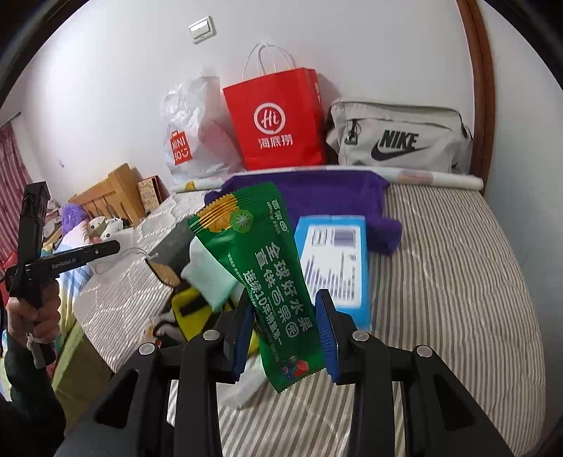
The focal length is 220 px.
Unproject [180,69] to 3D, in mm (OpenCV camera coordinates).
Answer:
(-369, -594, 515)

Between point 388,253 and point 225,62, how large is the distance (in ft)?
2.258

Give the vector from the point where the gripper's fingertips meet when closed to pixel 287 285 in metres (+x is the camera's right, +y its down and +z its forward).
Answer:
(0.000, -0.014, -0.025)

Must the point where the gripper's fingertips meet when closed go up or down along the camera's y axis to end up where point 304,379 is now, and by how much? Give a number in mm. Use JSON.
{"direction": "down", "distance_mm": 104}

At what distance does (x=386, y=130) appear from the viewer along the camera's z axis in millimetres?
401

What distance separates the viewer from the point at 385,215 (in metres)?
0.357

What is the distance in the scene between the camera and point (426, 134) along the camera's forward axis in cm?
36.9

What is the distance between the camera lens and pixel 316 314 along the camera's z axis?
0.104 meters

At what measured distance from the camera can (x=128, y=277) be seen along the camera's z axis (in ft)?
1.186

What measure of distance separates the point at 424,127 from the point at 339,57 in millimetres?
295

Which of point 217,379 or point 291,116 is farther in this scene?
point 291,116

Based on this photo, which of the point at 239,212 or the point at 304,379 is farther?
the point at 304,379

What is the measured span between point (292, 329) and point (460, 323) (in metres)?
0.218

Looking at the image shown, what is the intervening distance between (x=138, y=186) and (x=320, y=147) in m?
0.934

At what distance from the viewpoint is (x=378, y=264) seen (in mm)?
277

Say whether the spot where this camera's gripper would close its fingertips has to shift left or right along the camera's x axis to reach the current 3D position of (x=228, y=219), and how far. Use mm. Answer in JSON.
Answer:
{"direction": "left", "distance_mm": 27}

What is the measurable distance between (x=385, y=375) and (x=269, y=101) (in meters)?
0.563

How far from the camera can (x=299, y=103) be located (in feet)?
1.460

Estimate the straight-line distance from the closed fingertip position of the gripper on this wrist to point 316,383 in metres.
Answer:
0.119

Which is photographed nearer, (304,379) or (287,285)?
(287,285)

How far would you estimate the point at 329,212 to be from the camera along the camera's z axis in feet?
1.243

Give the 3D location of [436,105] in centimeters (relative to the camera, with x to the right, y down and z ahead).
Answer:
(34.7, -30.8, 33.9)

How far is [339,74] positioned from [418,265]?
0.524m

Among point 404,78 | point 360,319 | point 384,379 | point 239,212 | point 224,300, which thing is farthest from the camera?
point 404,78

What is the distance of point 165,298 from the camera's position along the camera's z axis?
301mm

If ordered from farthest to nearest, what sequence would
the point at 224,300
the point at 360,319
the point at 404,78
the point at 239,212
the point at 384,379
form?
the point at 404,78 → the point at 224,300 → the point at 360,319 → the point at 239,212 → the point at 384,379

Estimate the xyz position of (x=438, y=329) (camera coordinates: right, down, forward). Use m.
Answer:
(0.169, 0.101, 0.181)
